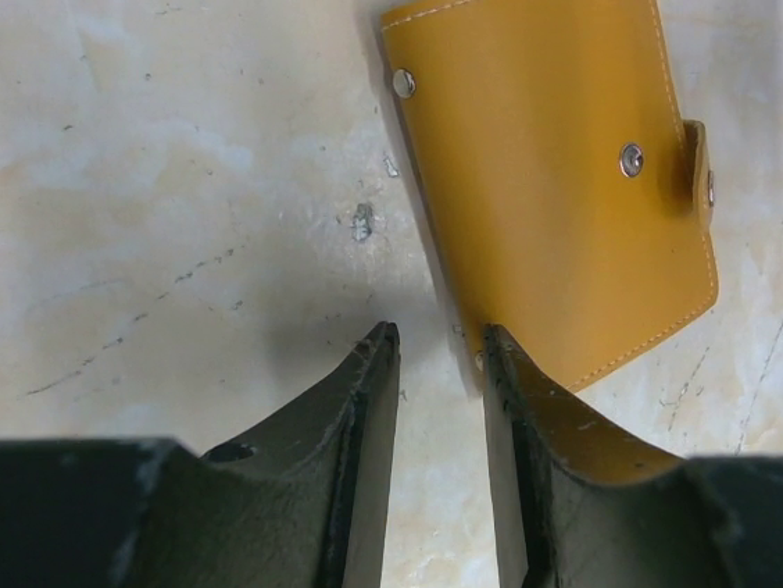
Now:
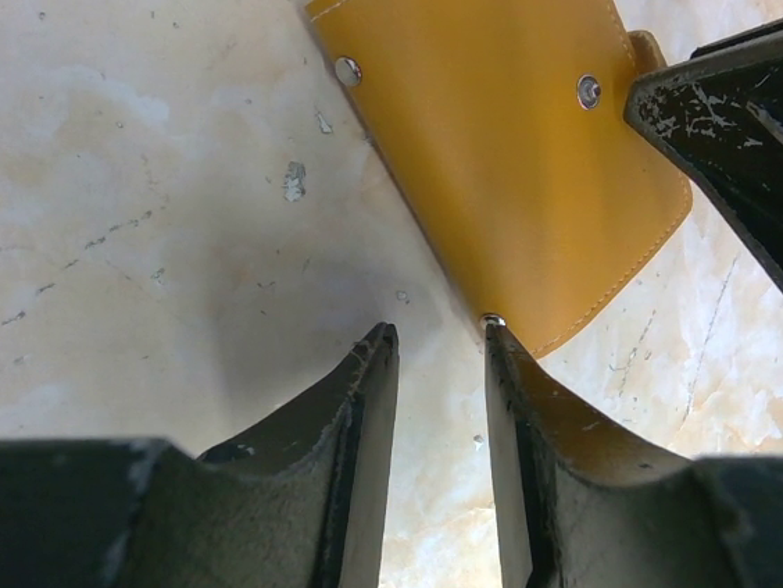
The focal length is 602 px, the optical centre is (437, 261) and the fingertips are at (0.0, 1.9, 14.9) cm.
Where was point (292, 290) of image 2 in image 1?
[356, 322]
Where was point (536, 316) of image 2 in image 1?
[575, 346]
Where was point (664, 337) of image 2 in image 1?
[717, 373]
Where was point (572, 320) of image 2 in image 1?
[617, 355]
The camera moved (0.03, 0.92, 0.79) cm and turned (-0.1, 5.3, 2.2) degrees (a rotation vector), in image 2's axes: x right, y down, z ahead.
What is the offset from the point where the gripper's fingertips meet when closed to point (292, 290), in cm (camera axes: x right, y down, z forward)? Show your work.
Match in image 1: (356, 322)
Lens distortion: small
Without the rotation = (356, 322) rotated by (0.1, -5.3, -2.2) degrees = (301, 326)
Shift in y = 326 - 290 = 36 px
Pixels from centre = 326 - 261 = 65 px
Depth = (focal length * move down - pixels from centre * move ahead) / shift = (602 * 0.92 - 65 * 0.79) / 36 = (553.84 - 51.35) / 36 = 502.49 / 36 = 14.0 cm
Right of the camera = (x - centre x) * depth / focal length = (292 - 437) * 14.0 / 602 = -3.4 cm
Down from the camera = (y - centre y) * depth / focal length = (290 - 261) * 14.0 / 602 = 0.7 cm
Offset = (right, down, depth) - fingertips = (-3.4, 0.7, 14.0) - (0.0, 1.9, 14.9) = (-3.4, -1.2, -0.9) cm
Between the fingers? maybe
